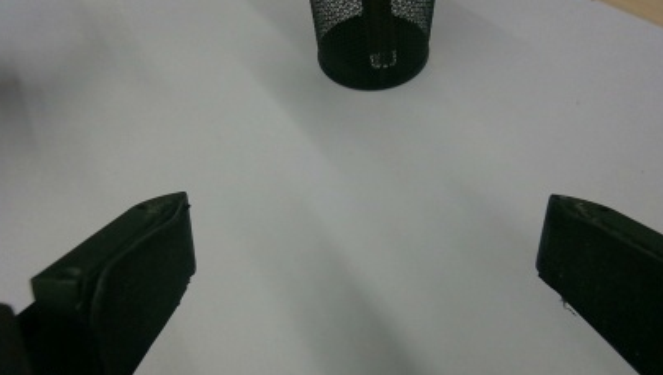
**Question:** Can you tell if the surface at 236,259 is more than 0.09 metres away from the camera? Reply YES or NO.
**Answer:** YES

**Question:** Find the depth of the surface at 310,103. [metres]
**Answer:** ~0.250 metres

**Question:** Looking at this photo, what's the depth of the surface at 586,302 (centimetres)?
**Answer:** ~8.1 centimetres

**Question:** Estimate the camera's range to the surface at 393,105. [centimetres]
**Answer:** ~23.9 centimetres

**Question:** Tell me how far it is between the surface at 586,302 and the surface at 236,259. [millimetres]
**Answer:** ~159 millimetres

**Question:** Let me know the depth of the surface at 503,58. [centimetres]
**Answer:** ~25.1 centimetres

